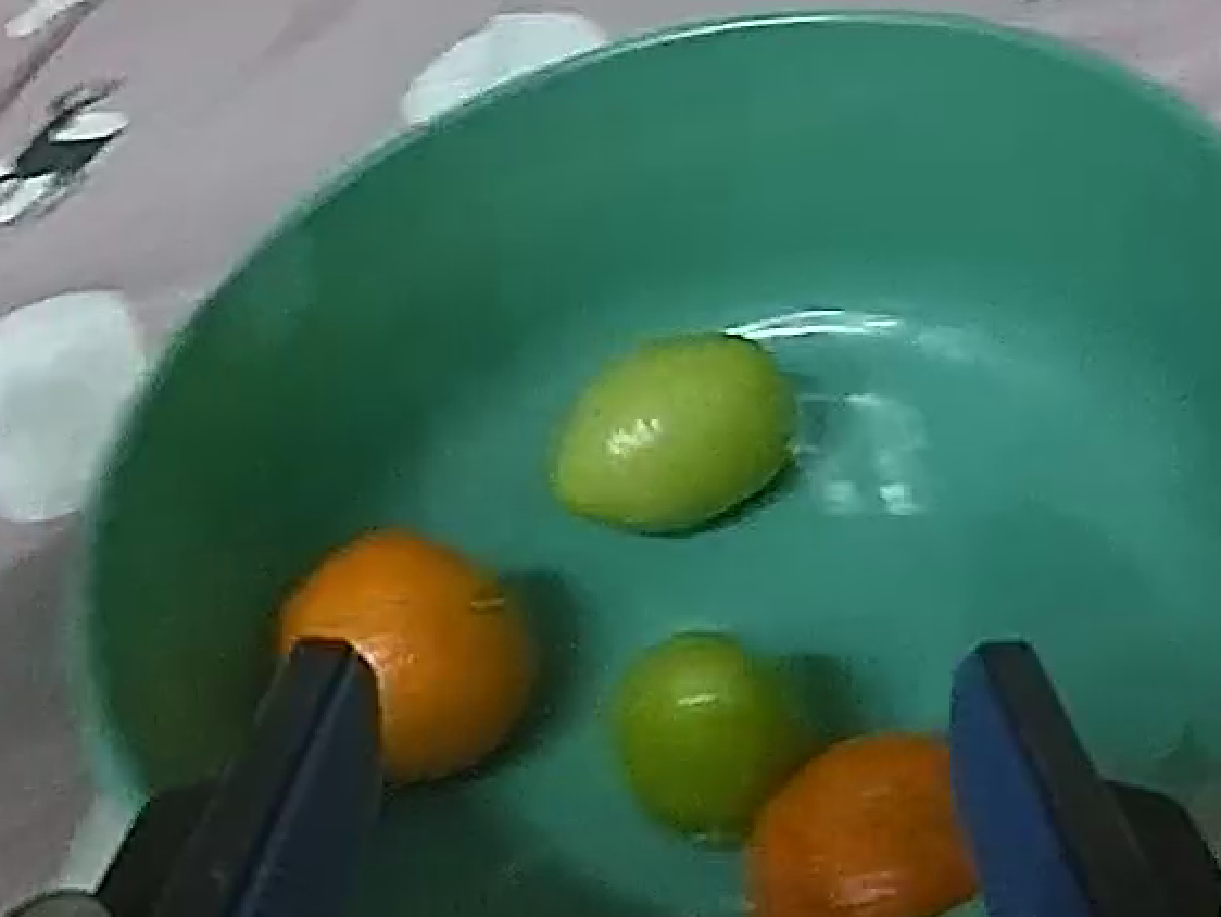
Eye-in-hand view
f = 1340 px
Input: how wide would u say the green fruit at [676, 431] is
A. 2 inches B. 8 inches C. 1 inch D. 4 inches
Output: A.
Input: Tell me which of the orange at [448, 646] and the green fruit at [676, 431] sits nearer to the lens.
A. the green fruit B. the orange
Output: B.
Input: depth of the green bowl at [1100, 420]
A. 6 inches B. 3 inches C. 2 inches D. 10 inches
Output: D.
